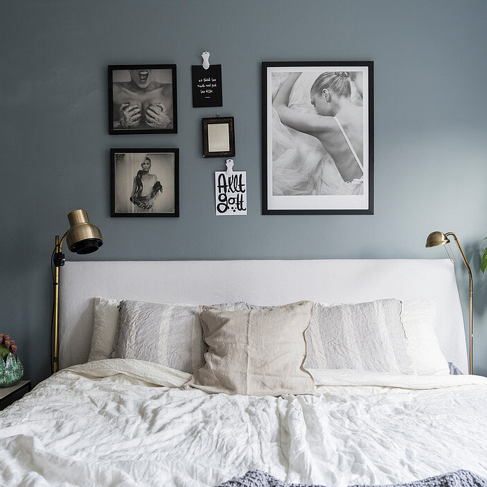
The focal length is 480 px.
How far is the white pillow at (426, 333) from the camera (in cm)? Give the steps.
Edges: (415, 300), (431, 375)
Physical size ~ 37.5 cm
Size in pixels = sqrt((431 - 415)**2 + (375 - 300)**2) = 77 px
Depth = focal length * physical size / size in pixels = 480 * 37.5 / 77 = 233.8 cm
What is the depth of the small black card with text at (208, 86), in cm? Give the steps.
Edges: (211, 64), (211, 107)
Physical size ~ 24.4 cm
Size in pixels = 107 - 64 = 43 px
Depth = focal length * physical size / size in pixels = 480 * 24.4 / 43 = 272.4 cm
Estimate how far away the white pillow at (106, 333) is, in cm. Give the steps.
Edges: (106, 298), (100, 359)
Physical size ~ 32.5 cm
Size in pixels = sqrt((106 - 100)**2 + (359 - 298)**2) = 61 px
Depth = focal length * physical size / size in pixels = 480 * 32.5 / 61 = 255.7 cm
